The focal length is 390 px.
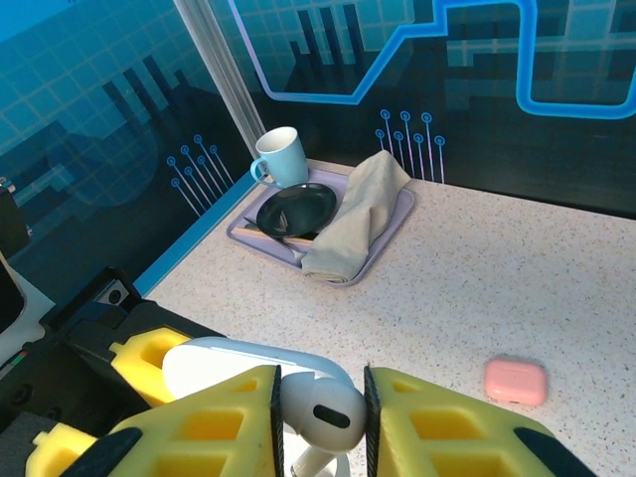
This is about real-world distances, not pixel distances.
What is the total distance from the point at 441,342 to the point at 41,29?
70.3cm

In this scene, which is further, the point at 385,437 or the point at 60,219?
the point at 60,219

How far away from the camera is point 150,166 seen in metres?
0.729

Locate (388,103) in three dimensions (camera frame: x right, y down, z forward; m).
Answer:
(0.111, -0.224, 0.627)

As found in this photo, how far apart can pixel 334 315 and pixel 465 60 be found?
0.385m

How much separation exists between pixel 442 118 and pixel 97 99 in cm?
55.3

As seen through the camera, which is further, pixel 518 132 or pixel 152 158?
pixel 152 158

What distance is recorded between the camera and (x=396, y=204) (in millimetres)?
653

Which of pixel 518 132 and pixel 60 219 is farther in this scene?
pixel 60 219

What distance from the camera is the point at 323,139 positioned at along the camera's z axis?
0.781 m

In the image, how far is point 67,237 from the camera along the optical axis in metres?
0.647

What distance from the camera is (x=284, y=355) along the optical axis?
10.6 cm

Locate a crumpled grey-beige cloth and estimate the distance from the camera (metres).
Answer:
(358,214), 0.595 metres

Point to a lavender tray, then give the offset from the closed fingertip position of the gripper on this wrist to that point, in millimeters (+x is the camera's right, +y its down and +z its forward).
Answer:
(395, 227), offset (120, -59, 532)

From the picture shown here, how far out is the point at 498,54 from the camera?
47.5cm

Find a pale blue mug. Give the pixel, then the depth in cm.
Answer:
[281, 156], 71.0 cm

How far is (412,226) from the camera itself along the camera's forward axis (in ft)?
2.050

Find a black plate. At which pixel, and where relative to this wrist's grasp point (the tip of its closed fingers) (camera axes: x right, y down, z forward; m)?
[296,209], offset (-0.043, -0.096, 0.627)

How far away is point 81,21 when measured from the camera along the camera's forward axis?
588 mm

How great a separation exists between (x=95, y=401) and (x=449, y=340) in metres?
0.415

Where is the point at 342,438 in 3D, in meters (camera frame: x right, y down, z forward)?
(0.005, 0.041, 0.082)
